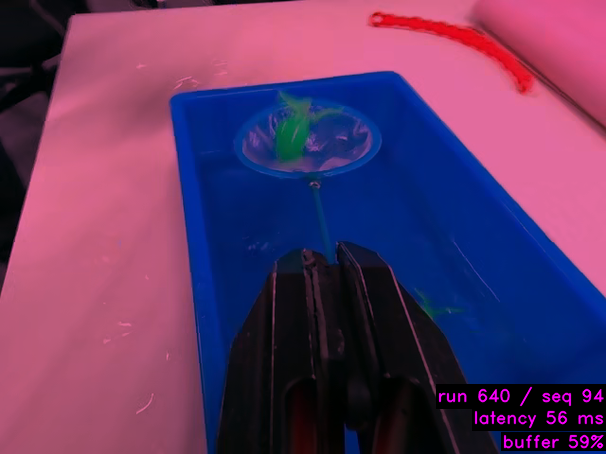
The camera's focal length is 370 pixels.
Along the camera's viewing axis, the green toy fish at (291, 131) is 199 millimeters out.
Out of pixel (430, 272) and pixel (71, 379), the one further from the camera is pixel (430, 272).
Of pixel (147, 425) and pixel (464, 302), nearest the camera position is pixel (147, 425).
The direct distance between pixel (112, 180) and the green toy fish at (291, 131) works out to 184 millimeters.
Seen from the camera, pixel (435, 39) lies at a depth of 508 millimeters.
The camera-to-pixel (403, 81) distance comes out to 288 millimeters.
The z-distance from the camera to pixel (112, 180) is 304 millimeters.
